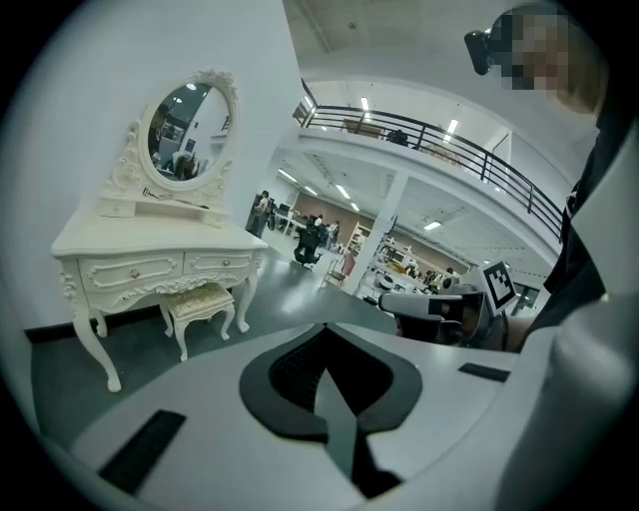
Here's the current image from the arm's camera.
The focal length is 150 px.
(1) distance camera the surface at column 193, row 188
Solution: About 66 centimeters
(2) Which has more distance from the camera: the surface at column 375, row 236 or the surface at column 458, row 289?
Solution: The surface at column 375, row 236
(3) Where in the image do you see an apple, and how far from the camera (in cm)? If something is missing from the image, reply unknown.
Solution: unknown
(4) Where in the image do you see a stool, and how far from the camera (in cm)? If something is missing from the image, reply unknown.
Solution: column 201, row 302, 63 centimeters
